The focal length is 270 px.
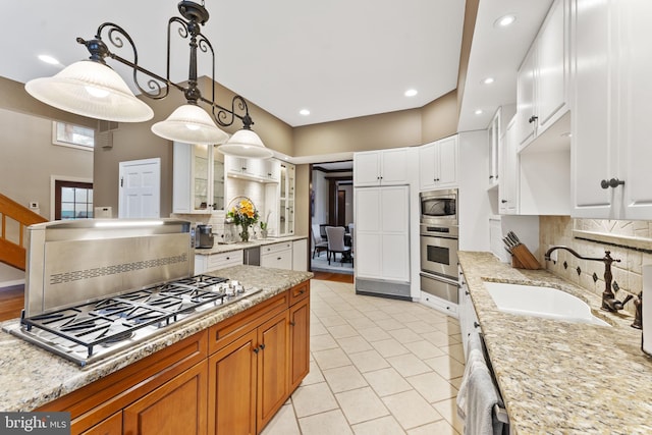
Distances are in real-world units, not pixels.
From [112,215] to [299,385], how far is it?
3.72 m

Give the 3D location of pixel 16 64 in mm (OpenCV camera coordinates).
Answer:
(-3564, -1762, 3062)

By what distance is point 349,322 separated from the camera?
3354 millimetres

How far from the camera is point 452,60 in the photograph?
9.42 feet

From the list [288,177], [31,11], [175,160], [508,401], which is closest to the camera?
[508,401]

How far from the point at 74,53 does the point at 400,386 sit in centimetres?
467

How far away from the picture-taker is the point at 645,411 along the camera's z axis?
0.63m

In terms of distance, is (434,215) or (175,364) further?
(434,215)

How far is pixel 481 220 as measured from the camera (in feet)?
11.0

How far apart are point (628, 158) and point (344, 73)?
2.94 m

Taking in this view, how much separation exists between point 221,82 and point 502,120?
10.7 feet

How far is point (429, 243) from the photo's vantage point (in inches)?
152

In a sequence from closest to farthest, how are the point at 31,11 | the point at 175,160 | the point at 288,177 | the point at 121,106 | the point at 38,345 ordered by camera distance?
the point at 38,345 → the point at 121,106 → the point at 31,11 → the point at 175,160 → the point at 288,177

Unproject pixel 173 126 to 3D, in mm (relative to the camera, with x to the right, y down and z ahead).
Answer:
(-943, -561, 1645)

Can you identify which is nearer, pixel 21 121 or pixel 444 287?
pixel 444 287

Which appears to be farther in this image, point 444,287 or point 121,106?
point 444,287

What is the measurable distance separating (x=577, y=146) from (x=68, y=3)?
3.60 meters

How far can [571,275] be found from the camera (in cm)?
181

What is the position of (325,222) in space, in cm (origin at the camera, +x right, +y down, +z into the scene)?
(-2, 19, 972)

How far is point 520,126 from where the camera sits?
6.21 ft

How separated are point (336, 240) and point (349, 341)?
4.10 m

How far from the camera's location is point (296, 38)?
100 inches

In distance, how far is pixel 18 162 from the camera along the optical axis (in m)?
4.99
